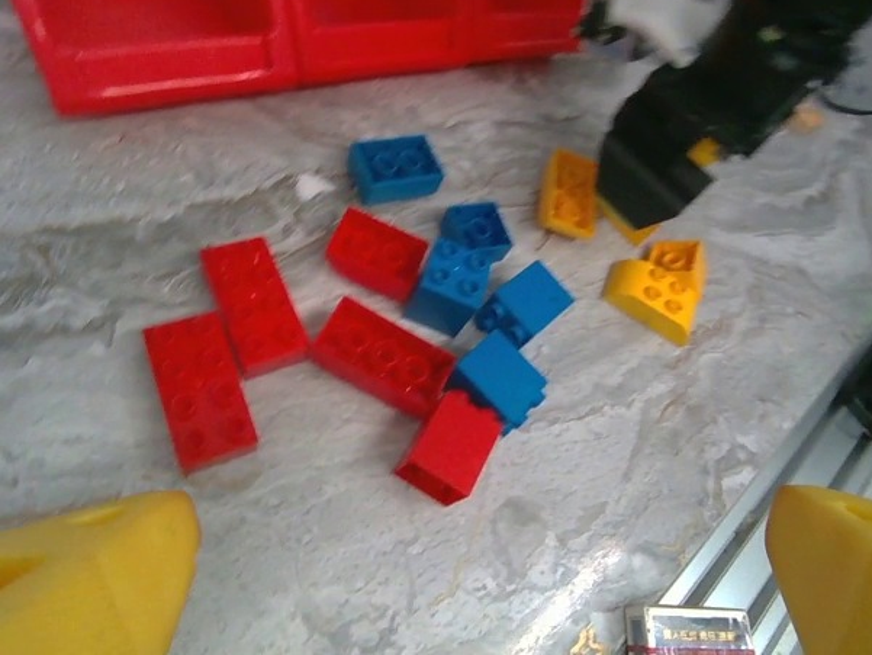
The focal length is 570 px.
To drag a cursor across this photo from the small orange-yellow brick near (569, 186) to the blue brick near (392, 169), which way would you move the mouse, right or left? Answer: Left
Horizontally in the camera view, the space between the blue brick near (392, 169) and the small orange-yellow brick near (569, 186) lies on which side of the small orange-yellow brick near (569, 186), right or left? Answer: Left
